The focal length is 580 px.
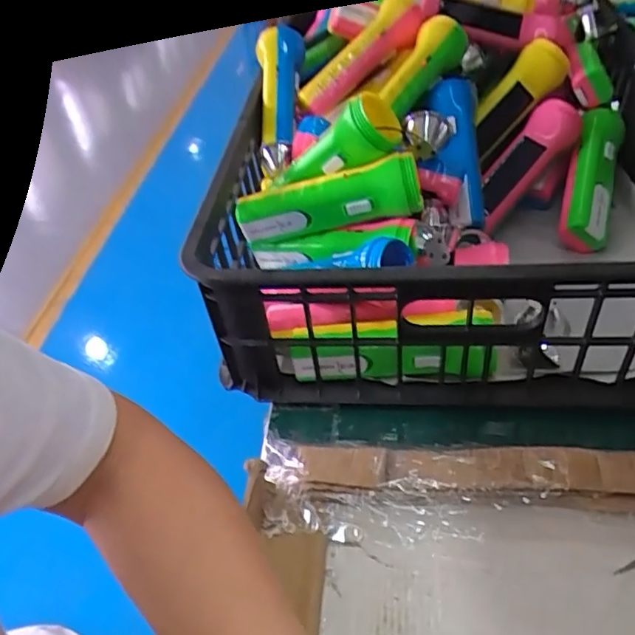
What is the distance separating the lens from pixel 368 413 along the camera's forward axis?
45.4 centimetres

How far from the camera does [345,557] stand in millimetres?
374

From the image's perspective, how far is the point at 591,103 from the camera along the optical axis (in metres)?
0.619

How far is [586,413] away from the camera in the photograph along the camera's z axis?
422 millimetres

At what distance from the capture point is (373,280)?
0.369 m

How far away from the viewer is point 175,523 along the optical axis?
0.898 feet

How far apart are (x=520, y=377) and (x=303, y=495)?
191mm

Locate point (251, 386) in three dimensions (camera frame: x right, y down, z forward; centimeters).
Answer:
(-5.4, 5.7, 47.1)

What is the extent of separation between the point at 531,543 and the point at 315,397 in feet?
0.609

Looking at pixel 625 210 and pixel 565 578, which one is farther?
pixel 625 210

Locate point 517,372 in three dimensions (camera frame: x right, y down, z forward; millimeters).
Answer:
(156, 43, 447)

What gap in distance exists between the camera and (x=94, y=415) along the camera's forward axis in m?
0.296

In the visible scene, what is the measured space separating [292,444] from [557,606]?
20.2 cm

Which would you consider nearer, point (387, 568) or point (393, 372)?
point (387, 568)

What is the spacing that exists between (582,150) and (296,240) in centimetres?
33.6

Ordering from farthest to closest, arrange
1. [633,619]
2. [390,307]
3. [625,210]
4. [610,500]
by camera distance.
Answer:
[625,210] → [390,307] → [610,500] → [633,619]

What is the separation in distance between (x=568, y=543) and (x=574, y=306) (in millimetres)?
191

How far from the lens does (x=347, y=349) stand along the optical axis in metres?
0.434

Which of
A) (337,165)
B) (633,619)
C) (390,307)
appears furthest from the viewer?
(337,165)

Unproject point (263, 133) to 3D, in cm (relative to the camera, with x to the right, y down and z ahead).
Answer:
(-5.5, -18.6, 58.2)

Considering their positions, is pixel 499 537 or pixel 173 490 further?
pixel 499 537

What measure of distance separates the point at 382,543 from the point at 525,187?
391 millimetres

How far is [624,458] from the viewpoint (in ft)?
1.257
